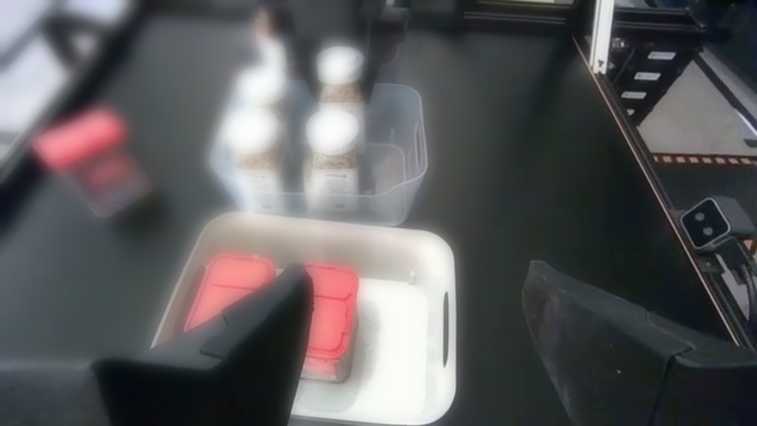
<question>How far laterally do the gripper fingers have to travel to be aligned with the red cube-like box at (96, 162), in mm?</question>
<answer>274 left</answer>
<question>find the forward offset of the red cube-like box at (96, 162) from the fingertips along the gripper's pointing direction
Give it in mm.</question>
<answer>247</answer>
